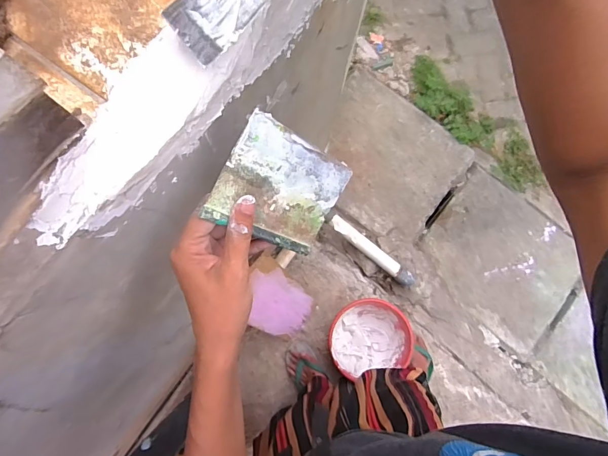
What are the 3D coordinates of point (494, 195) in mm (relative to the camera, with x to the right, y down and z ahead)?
(664, -112, 1384)

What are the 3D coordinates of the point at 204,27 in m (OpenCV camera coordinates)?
(-0.057, -0.115, 0.229)

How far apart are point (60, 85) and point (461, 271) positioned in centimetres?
135.5

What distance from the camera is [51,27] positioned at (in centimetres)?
23.9

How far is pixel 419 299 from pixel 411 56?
94.7 cm

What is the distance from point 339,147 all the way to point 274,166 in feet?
3.593

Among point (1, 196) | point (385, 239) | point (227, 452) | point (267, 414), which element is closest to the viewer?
point (1, 196)

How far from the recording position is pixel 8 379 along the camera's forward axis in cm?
26.1

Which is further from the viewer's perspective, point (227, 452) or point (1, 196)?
point (227, 452)

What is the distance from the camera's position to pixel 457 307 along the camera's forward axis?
1.360 metres

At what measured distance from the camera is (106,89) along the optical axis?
0.236 meters

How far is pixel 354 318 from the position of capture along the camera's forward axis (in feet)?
4.036

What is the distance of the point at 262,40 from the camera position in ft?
0.904

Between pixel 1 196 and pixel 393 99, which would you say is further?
pixel 393 99

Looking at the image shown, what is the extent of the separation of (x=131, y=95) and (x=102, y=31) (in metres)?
0.043

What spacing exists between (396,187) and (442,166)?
17.2 cm

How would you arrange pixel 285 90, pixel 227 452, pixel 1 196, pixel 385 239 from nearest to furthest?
pixel 1 196
pixel 227 452
pixel 285 90
pixel 385 239

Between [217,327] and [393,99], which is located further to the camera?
[393,99]

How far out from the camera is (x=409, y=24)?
1.540 meters

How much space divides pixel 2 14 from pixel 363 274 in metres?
1.182

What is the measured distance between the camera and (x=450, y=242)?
1.401m

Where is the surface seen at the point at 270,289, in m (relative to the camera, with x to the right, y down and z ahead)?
(-0.078, 0.142, 0.926)

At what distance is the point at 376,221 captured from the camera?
1.382 m
